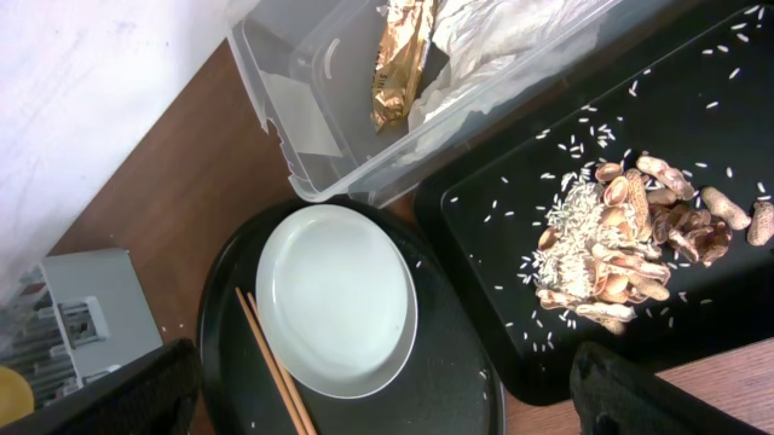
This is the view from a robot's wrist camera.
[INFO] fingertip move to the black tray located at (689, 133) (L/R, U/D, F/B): Right 21 cm, up 1 cm and forward 19 cm
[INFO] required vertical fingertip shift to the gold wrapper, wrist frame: Up 7 cm
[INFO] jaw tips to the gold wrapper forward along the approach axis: 27 cm
